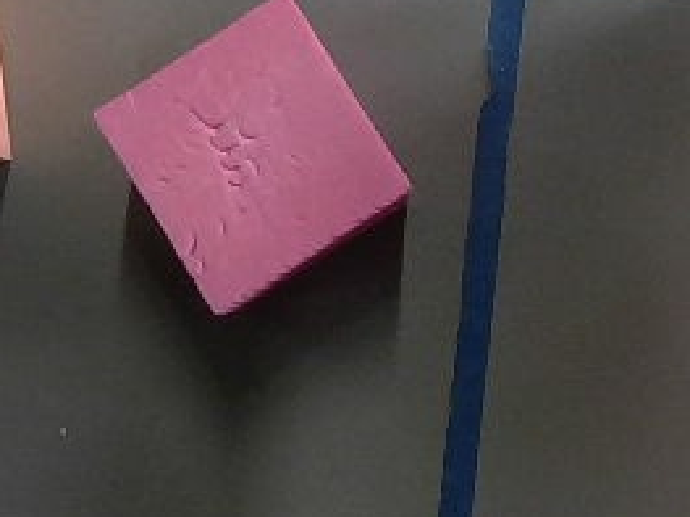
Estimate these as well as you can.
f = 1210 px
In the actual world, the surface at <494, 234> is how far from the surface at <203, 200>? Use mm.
Approximately 98 mm
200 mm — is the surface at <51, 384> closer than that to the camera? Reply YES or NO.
NO
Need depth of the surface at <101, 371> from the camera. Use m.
Approximately 0.368 m
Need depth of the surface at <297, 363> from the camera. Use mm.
Approximately 366 mm
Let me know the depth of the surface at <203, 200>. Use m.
Approximately 0.308 m
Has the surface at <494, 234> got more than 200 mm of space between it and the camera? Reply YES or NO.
YES
